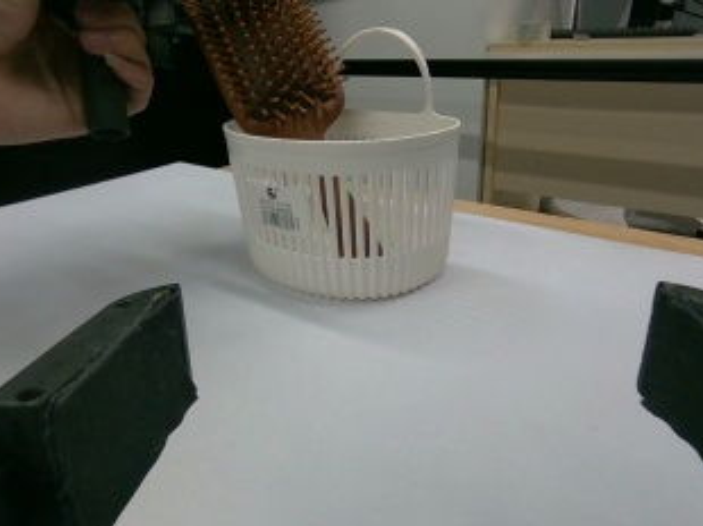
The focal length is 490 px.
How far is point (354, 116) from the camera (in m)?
0.375
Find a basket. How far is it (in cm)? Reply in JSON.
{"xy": [343, 196], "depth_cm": 27.7}
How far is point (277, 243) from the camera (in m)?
0.310
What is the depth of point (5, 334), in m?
0.290
